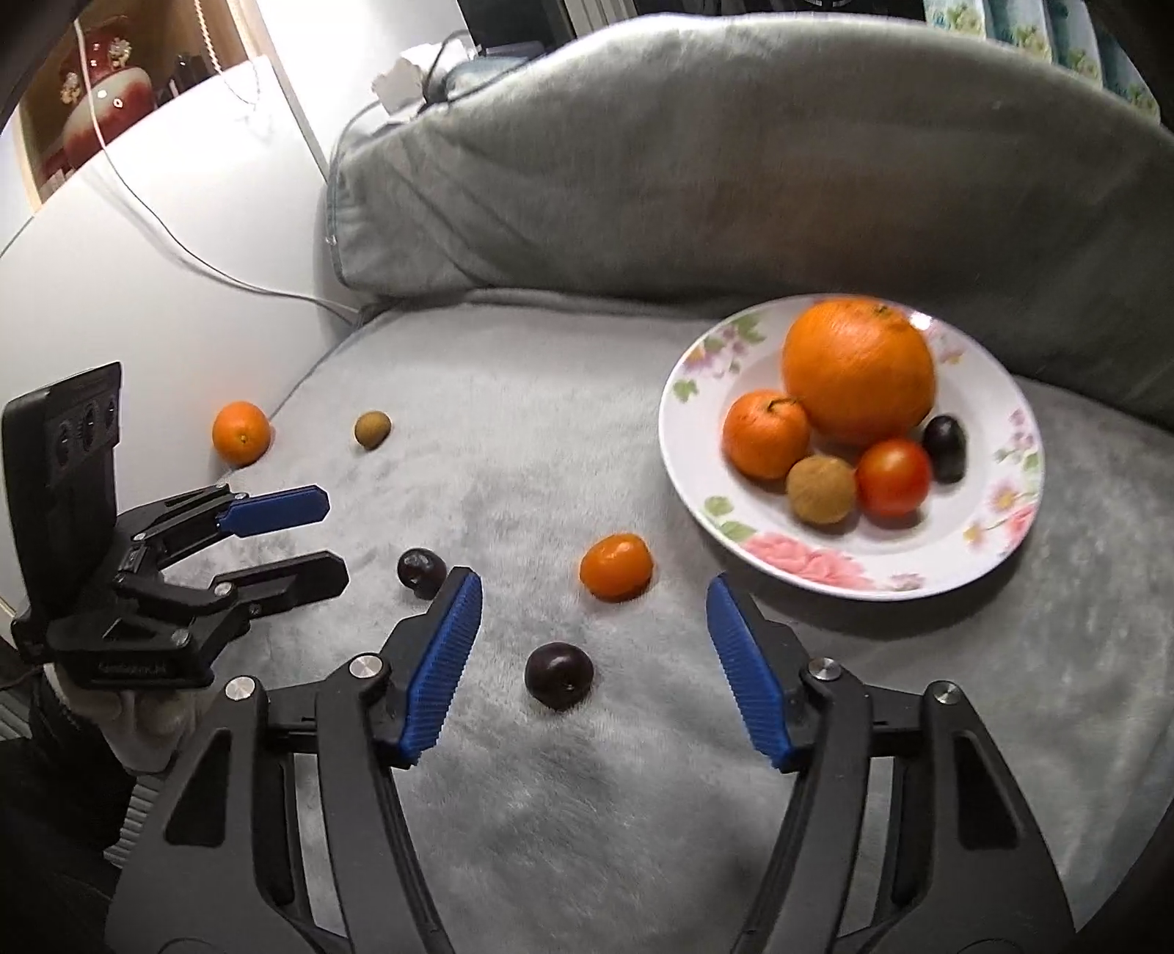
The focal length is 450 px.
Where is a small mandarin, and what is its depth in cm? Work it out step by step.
Pixel: (617, 567)
Edge pixels: (579, 581), (652, 557)
Size in the image = sqrt((652 - 579)^2 + (581 - 557)^2) = 77 px
Physical size: about 3.0 cm
Depth = focal length * physical size / size in the image = 450 * 3.0 / 77 = 17.5 cm
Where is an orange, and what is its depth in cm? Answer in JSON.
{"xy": [241, 431], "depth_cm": 33.4}
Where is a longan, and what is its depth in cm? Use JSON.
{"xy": [371, 428], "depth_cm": 29.3}
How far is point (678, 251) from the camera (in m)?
0.254
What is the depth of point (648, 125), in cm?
19.5
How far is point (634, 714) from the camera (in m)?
0.141
